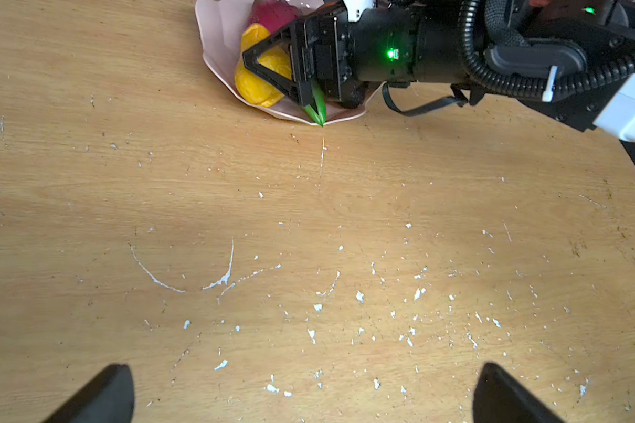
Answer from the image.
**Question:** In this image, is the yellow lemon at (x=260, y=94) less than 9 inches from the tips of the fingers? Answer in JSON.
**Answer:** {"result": false}

